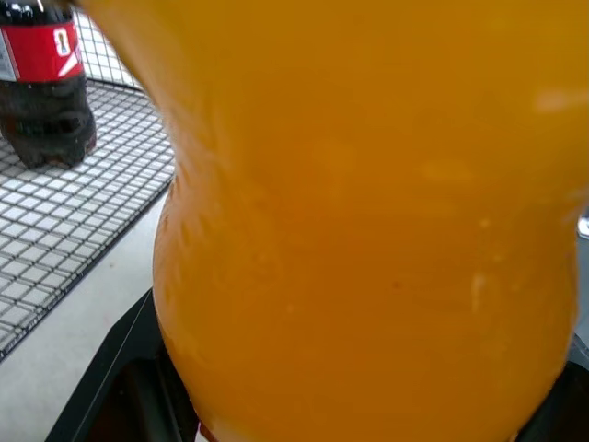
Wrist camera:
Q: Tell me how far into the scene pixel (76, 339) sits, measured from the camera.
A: Depth: 173mm.
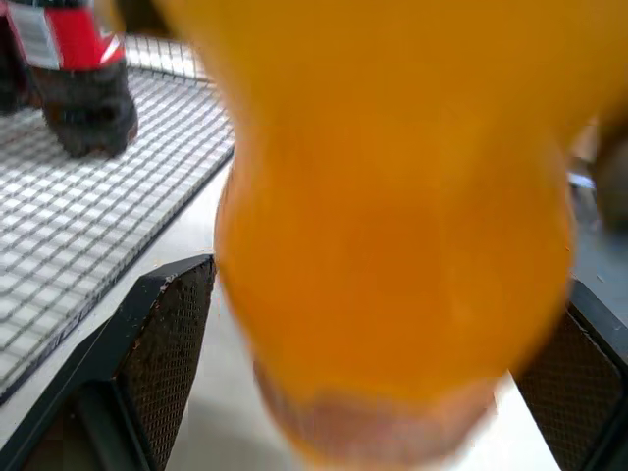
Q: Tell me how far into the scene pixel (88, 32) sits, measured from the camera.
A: Depth: 230mm.
